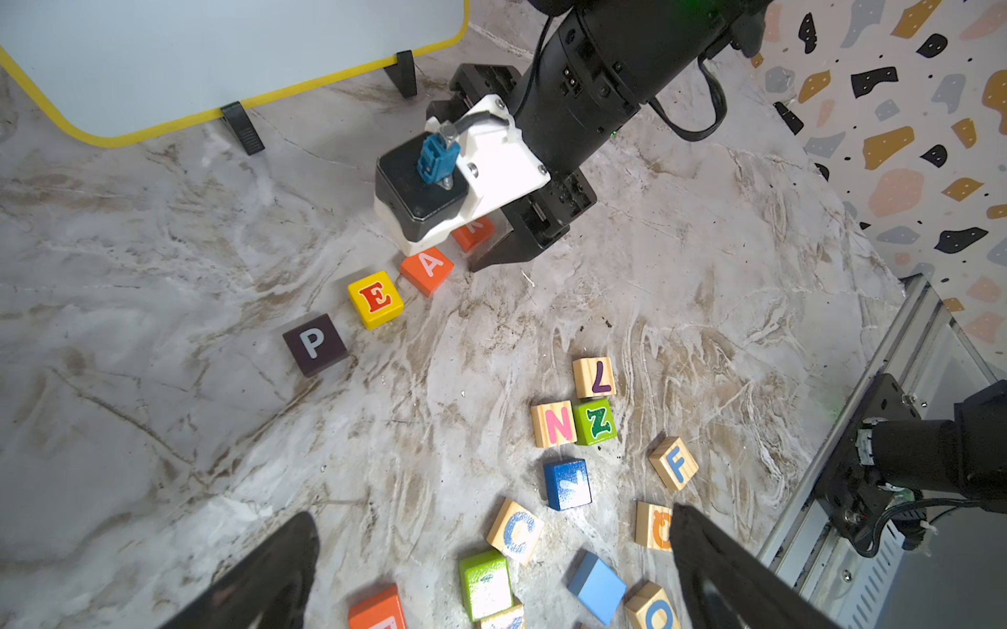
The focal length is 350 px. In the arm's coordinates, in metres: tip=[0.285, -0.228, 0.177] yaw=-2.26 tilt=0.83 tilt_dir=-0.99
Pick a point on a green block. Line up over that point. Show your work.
Green block: at (484, 568)
Going straight down, the gripper lands at: (423, 480)
Gap right in the picture: about 0.039 m
Gap up in the picture: about -0.049 m
Picture right, in the arm's axes = (cos(yaw), sin(yaw)) = (cos(-2.26), sin(-2.26)) = (-0.636, -0.772)
Picture up, in the arm's axes = (-sin(yaw), cos(yaw)) = (0.772, -0.636)
Move = gap right * picture right + gap up * picture up = 0.039 * (-0.636, -0.772) + (-0.049) * (0.772, -0.636) = (-0.063, 0.001) m
Goal = tip + move = (0.285, -0.228) + (-0.063, 0.001) = (0.222, -0.227) m
Distance to move = sqrt((-0.063)^2 + 0.001^2) = 0.063 m
Lined up already (within 0.02 m)? 0.063 >= 0.02, so no
